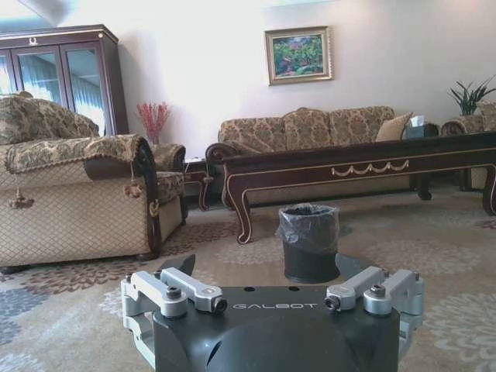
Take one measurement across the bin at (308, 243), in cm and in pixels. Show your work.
Actual size ~ 21.2 cm
Edges: (282, 243), (338, 243)
Apparent size = 338 - 282 = 56 px
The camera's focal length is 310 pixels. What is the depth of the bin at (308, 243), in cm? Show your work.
Distance from the camera = focal length * actual size / apparent size = 310 * 21.2 / 56 = 117.4 cm
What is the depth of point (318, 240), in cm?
112.7
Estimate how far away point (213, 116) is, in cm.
376.9
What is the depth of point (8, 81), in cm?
327.5
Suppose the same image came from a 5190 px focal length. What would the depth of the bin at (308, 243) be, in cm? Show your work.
Distance from the camera = focal length * actual size / apparent size = 5190 * 21.2 / 56 = 1964.8 cm
